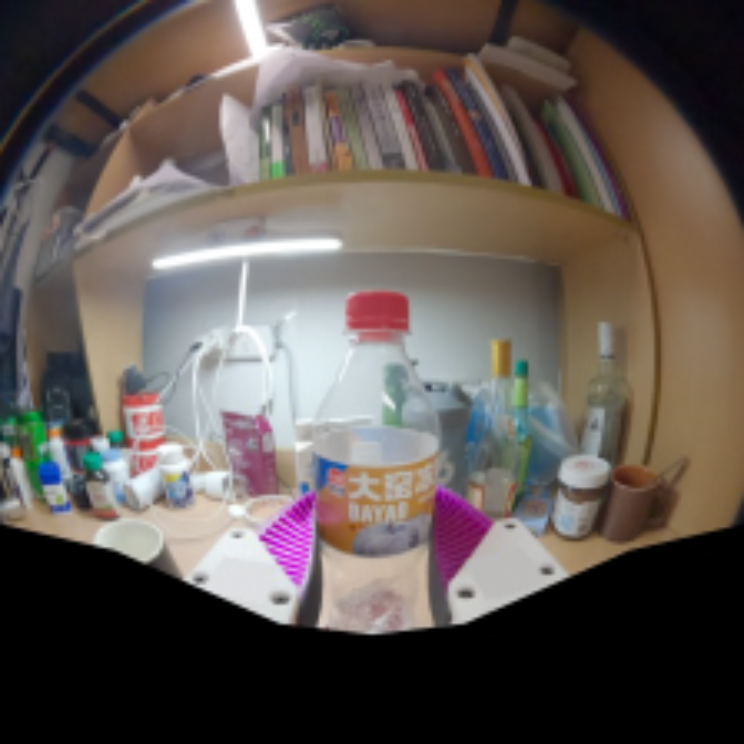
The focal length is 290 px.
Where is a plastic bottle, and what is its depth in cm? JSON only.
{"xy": [376, 433], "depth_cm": 9.7}
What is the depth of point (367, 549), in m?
0.098
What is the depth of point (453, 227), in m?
0.404
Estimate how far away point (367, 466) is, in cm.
9.6
